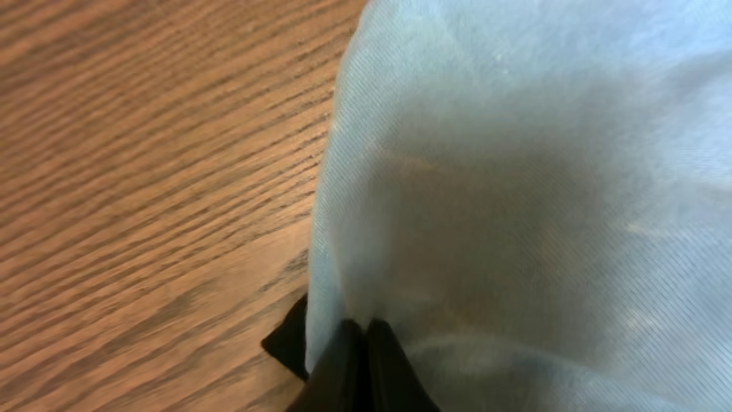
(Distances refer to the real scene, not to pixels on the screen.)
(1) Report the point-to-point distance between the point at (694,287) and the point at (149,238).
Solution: Roughly 15.1 centimetres.
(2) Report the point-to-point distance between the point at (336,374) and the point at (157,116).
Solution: Roughly 9.5 centimetres.
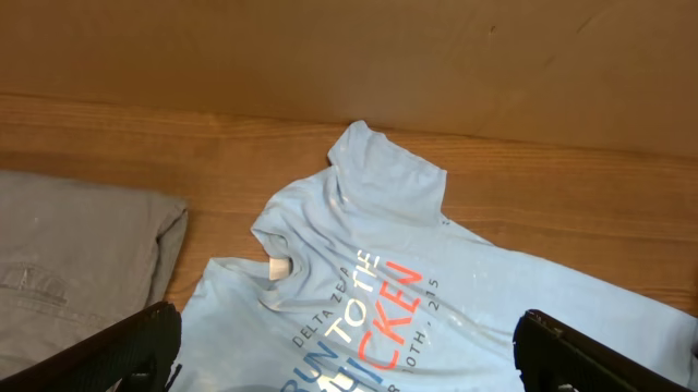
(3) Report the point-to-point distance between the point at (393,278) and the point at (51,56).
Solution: Roughly 53.2 centimetres.
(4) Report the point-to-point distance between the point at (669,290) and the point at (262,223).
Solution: Roughly 68.0 centimetres.
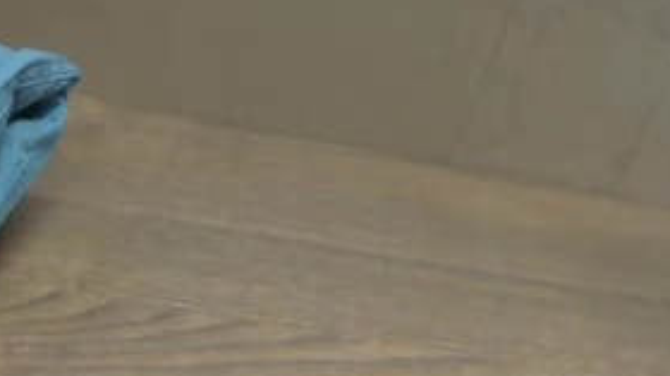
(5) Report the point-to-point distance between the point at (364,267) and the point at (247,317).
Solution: Roughly 10.1 centimetres.
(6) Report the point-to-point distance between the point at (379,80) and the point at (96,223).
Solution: Roughly 26.5 centimetres.
